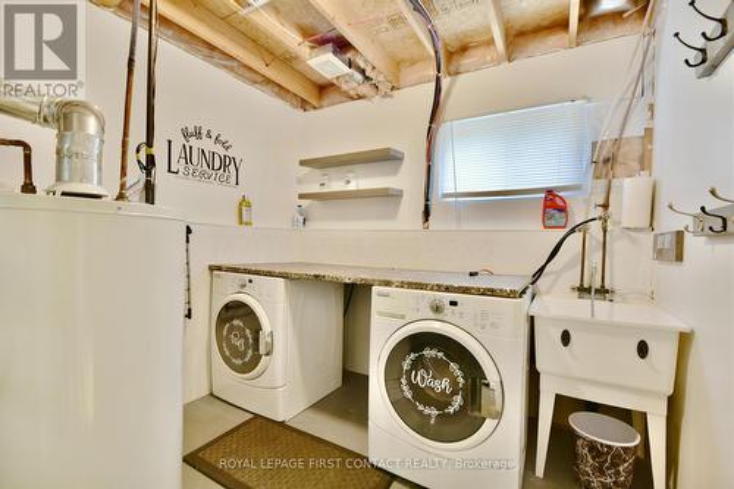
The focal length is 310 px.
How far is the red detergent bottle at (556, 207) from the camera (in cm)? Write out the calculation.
Endpoints: (554, 190), (554, 229)
Actual span ≈ 24.3 cm
Span in the image = 229 - 190 = 39 px
Distance = focal length × actual span / span in the image = 310 × 24.3 / 39 = 193.2 cm
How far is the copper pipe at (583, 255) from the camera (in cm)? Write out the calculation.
Endpoints: (584, 228), (582, 290)
Actual span ≈ 37.0 cm
Span in the image = √((584 - 582)² + (290 - 228)²) = 62 px
Distance = focal length × actual span / span in the image = 310 × 37.0 / 62 = 185.0 cm
